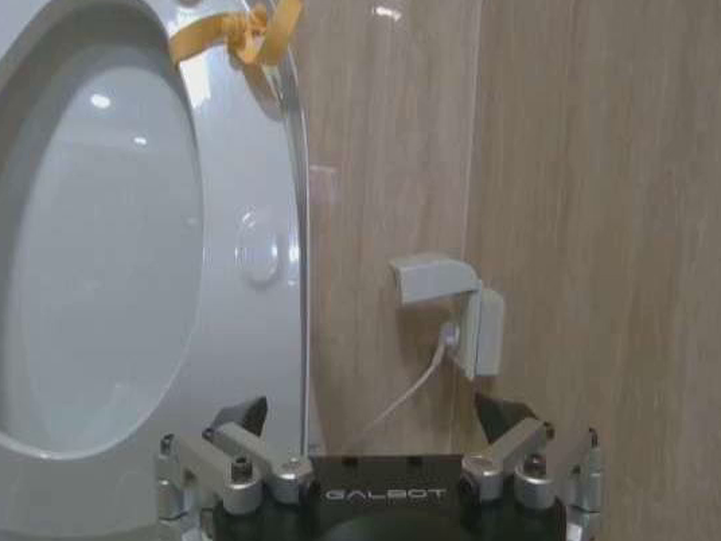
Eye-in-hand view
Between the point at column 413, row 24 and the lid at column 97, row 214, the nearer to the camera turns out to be the lid at column 97, row 214.
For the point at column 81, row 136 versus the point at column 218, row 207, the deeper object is the point at column 81, row 136.
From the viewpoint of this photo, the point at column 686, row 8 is 34 cm away.
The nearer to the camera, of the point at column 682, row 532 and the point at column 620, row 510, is the point at column 682, row 532.
